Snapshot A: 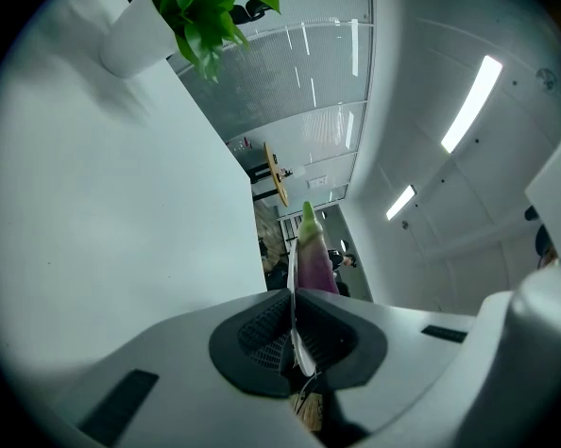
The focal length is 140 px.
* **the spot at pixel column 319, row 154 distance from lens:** 2.47 m
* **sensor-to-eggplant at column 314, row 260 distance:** 0.13 m
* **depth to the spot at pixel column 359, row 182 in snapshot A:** 3.53 m
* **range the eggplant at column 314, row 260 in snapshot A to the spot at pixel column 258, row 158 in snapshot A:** 2.50 m
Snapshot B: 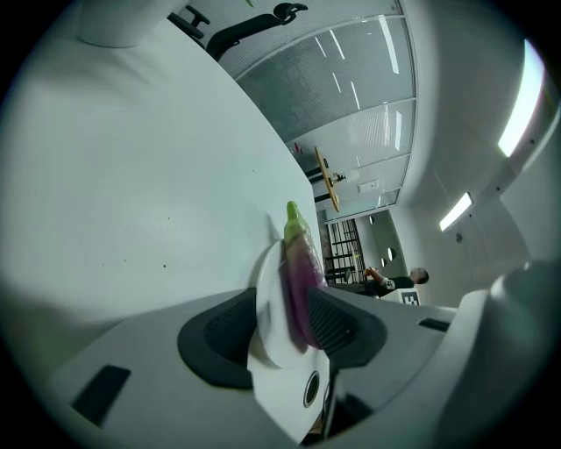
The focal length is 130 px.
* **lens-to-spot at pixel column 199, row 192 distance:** 0.09 m
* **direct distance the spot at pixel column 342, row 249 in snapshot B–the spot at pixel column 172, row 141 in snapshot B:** 4.47 m
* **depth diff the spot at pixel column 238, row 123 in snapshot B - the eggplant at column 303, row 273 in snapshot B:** 0.02 m
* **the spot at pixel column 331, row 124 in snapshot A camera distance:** 1.90 m
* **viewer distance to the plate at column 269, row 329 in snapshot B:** 0.10 m
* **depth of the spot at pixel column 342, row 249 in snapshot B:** 3.96 m
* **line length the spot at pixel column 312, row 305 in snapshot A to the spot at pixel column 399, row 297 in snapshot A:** 4.77 m
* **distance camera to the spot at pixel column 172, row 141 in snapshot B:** 0.07 m
